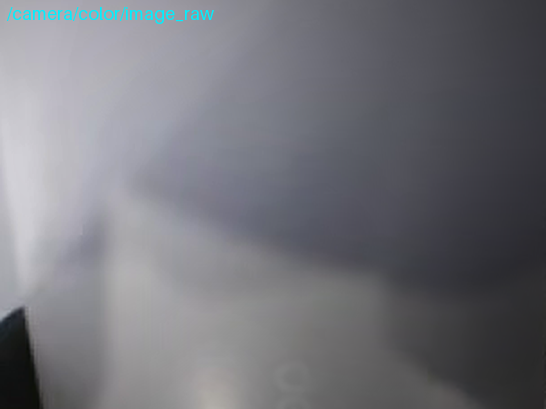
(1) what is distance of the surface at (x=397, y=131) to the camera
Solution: 9.9 centimeters
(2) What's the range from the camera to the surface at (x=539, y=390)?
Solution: 11.3 centimeters
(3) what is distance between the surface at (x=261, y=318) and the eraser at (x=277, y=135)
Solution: 2.3 centimeters
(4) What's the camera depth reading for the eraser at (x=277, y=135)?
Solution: 10.0 centimeters
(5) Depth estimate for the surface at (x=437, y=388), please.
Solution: 11.2 centimeters
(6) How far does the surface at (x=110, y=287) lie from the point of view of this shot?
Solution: 10.7 centimeters
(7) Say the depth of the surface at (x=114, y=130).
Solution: 10.0 centimeters
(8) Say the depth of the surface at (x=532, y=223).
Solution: 10.4 centimeters
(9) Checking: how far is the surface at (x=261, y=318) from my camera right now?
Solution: 10.8 centimeters
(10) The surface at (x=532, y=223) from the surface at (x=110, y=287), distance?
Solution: 5.1 centimeters
